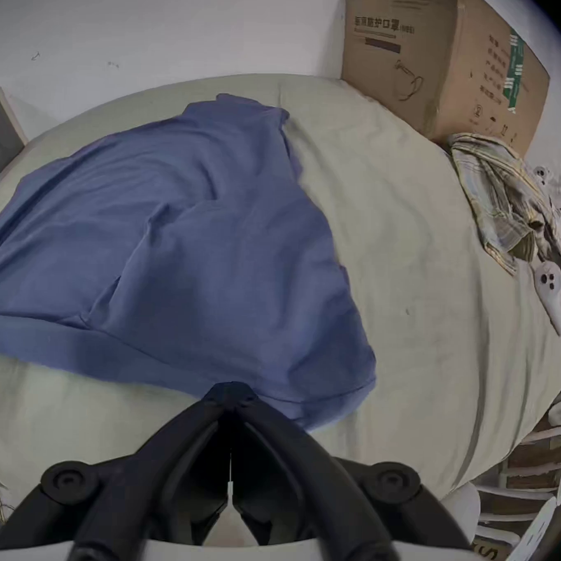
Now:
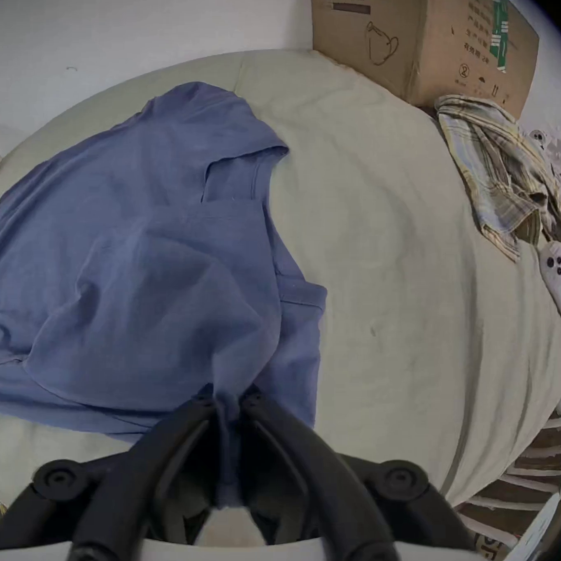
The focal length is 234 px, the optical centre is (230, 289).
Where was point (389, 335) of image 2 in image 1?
[412, 322]
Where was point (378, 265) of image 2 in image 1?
[401, 266]
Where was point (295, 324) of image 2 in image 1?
[339, 305]
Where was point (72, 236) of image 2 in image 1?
[120, 214]
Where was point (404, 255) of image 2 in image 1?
[421, 261]
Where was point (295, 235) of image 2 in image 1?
[336, 235]
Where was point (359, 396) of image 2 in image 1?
[391, 369]
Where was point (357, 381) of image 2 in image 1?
[389, 356]
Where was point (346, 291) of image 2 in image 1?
[377, 283]
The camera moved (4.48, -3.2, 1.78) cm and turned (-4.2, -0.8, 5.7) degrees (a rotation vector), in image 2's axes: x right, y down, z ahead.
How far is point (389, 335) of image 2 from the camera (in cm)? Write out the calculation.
In image 1: (412, 322)
Lens distortion: too large to triangulate
Depth by eye ≈ 13.8 cm
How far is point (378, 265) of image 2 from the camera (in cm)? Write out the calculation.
In image 1: (401, 266)
Lens distortion: too large to triangulate
Depth by eye ≈ 16.1 cm
